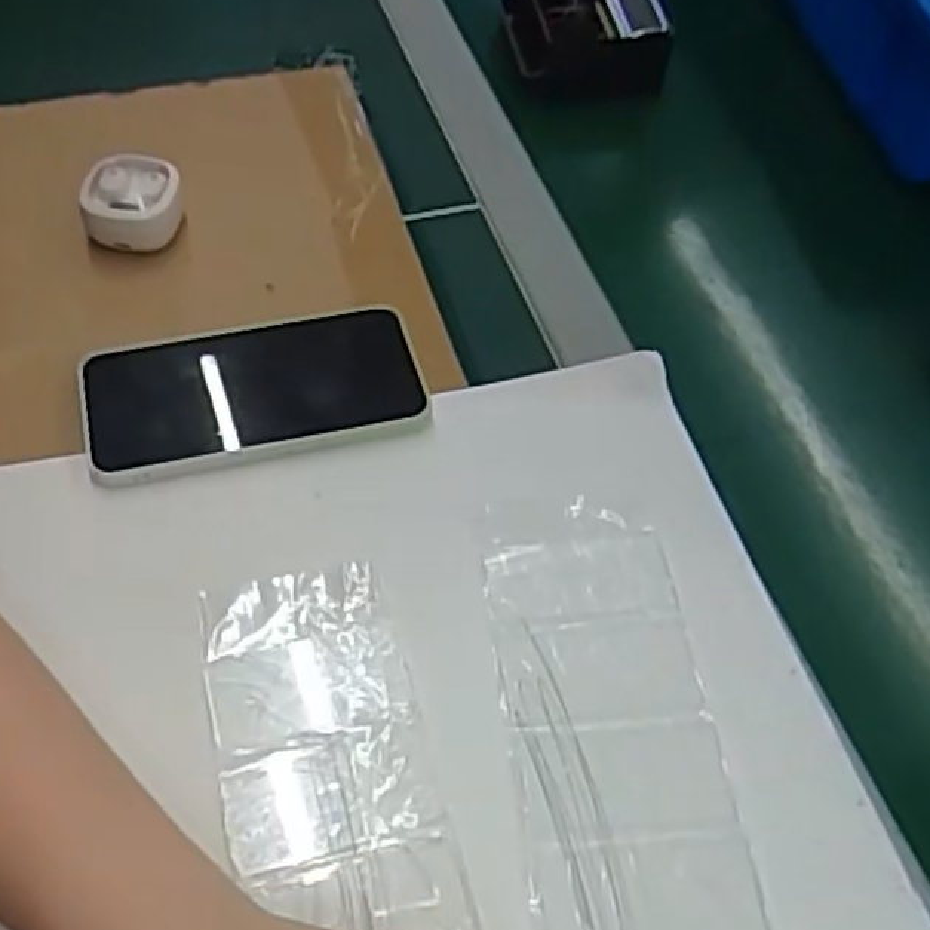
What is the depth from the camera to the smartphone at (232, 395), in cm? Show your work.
Edge pixels: (83, 423), (418, 367)
Real span across the view ≈ 15.8 cm
Span in pixels = √((418 - 83)² + (423 - 367)²) = 340 px
Focal length ≈ 1030 px
Distance = focal length · real span / span in pixels = 1030 · 15.8 / 340 = 47.9 cm
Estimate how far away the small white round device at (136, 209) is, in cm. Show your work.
Edge pixels: (78, 202), (182, 202)
Real span across the view ≈ 5.4 cm
Span in pixels = 182 - 78 = 104 px
Distance = focal length · real span / span in pixels = 1030 · 5.4 / 104 = 53.5 cm
